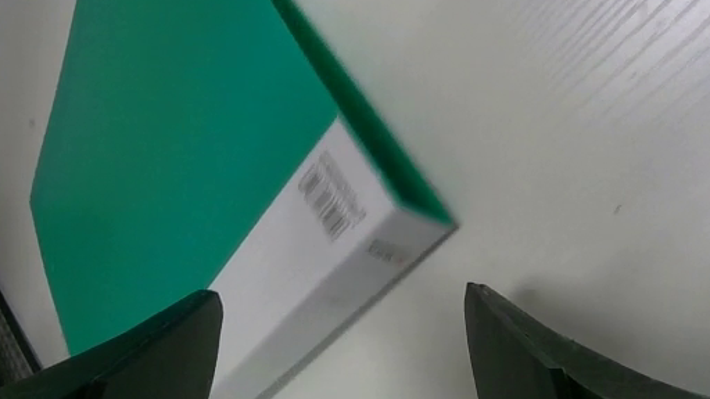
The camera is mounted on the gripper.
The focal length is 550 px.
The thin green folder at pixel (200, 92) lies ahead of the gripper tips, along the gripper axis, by 118mm.
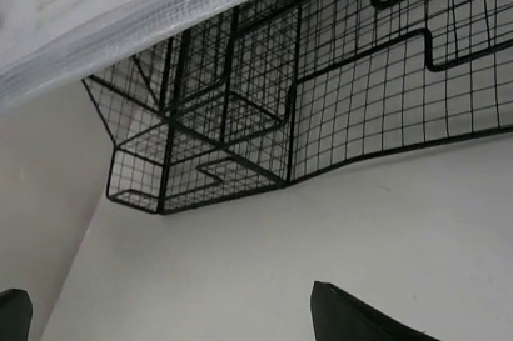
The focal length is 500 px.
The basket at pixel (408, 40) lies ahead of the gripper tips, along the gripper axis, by 262mm.
